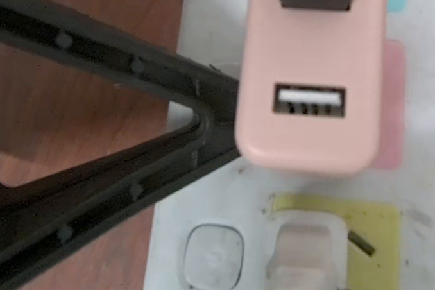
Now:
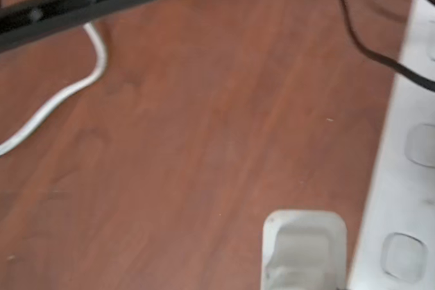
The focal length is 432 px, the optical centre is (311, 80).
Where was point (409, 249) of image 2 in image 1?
[219, 244]
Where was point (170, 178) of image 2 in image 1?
out of view
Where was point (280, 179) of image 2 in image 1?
hidden
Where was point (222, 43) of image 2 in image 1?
out of view
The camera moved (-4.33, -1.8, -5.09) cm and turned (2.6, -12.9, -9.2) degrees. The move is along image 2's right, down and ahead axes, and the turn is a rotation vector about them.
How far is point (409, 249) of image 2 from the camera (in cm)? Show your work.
Match in image 1: (219, 244)
Lens distortion: small, but non-square pixels can throw off triangulation
Depth by eye ≈ 16.8 cm
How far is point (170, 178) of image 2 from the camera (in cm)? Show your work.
Match in image 1: out of view, so can't triangulate
Depth by eye ≈ 23.0 cm
